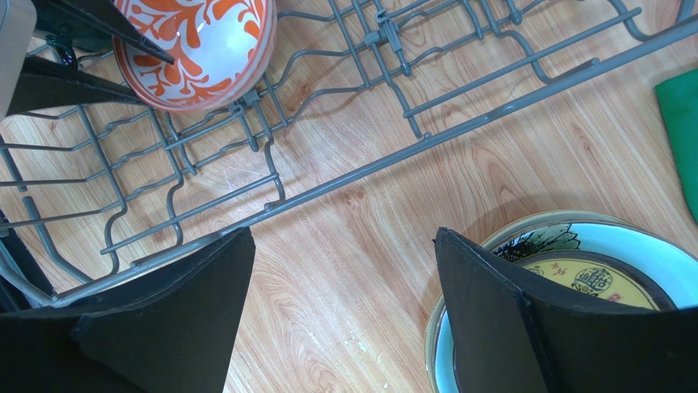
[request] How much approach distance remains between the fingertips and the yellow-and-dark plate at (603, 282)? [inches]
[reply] Roughly 1.0 inches.
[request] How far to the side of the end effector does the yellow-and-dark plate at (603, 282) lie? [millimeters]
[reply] Right 179 millimeters.
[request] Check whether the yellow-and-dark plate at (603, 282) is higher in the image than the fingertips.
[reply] No.
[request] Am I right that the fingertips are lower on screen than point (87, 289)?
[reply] No.
